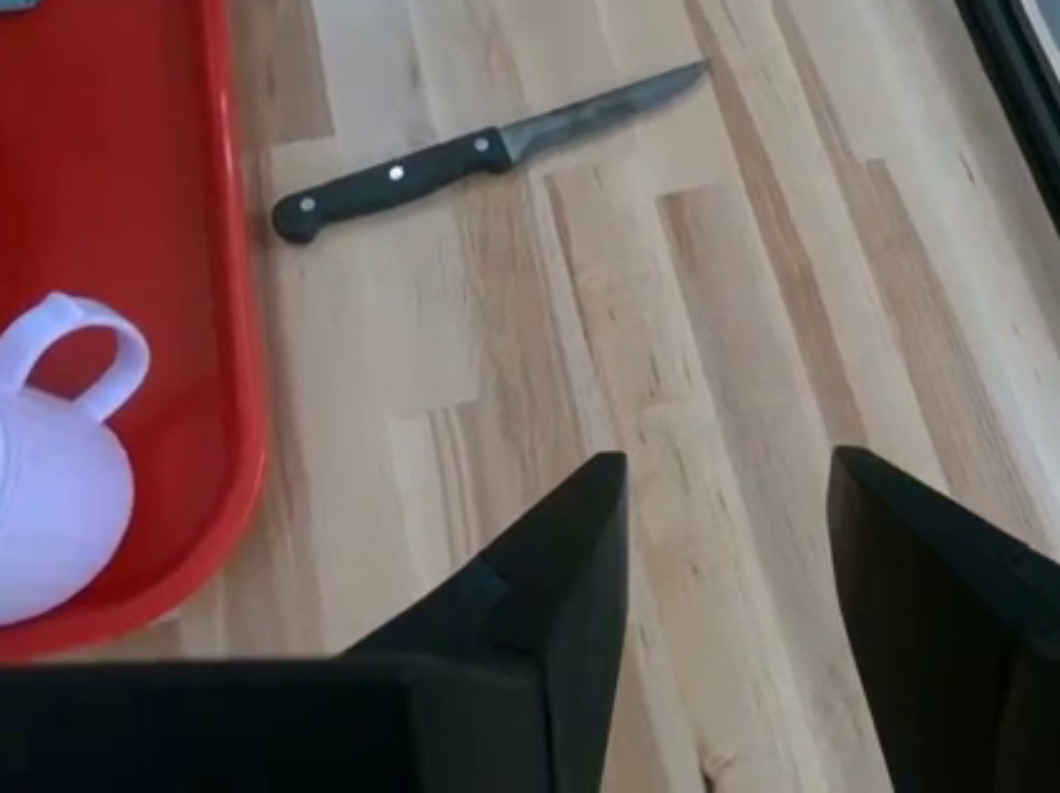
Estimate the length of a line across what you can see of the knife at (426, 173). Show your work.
Actual size: about 20.9 cm
Opposite edges: (274, 228), (703, 74)
Size in the image = sqrt((703 - 274)^2 + (228 - 74)^2) = 456 px
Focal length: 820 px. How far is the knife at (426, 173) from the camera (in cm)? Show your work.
Distance from the camera = focal length * actual size / size in the image = 820 * 20.9 / 456 = 37.6 cm
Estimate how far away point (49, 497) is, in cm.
25.4
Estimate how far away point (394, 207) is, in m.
0.363
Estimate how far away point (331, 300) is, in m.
0.349
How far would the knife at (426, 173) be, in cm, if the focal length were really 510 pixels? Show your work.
Distance from the camera = focal length * actual size / size in the image = 510 * 20.9 / 456 = 23.4 cm
